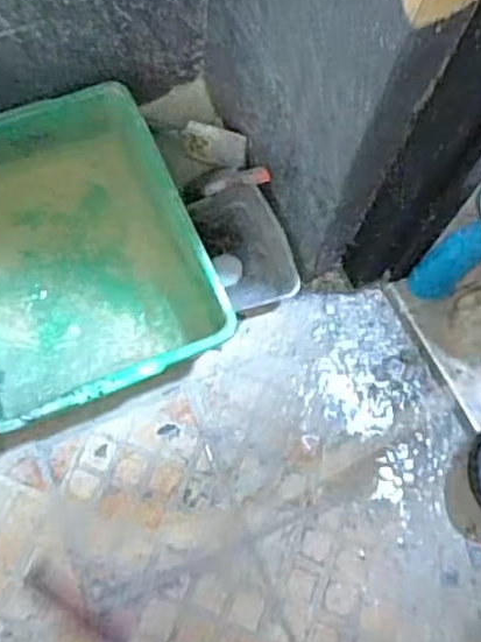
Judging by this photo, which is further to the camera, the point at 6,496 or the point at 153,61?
the point at 153,61

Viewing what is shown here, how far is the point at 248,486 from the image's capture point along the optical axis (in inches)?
34.82

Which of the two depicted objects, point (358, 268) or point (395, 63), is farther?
point (358, 268)

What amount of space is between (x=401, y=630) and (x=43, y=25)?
32.06 inches

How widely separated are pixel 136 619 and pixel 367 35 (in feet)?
2.166

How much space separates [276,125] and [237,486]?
44.0cm

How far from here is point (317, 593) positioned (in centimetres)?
85.0

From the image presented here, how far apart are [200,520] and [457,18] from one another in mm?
608

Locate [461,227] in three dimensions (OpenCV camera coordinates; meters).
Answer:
(0.250, -0.106, 0.823)

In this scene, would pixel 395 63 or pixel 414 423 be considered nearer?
pixel 395 63

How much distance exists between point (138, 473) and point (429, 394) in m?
0.378

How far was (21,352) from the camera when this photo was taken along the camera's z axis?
873 millimetres

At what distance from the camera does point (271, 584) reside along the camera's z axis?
2.789 feet

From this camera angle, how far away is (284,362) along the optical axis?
93.6 centimetres

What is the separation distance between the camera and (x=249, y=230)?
961 millimetres

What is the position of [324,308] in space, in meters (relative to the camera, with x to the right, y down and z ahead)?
(0.110, -0.018, 0.955)

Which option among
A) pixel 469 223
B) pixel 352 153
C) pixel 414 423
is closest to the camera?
pixel 352 153

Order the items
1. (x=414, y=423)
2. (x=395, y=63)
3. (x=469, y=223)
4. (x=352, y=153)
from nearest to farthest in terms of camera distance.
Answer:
(x=395, y=63)
(x=352, y=153)
(x=469, y=223)
(x=414, y=423)

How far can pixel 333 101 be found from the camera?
2.250 feet

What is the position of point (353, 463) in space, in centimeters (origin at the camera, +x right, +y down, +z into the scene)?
(13.8, 17.4, 90.2)

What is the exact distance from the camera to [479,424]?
911mm

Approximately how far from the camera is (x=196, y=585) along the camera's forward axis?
2.764 feet

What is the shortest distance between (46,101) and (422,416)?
2.050 ft
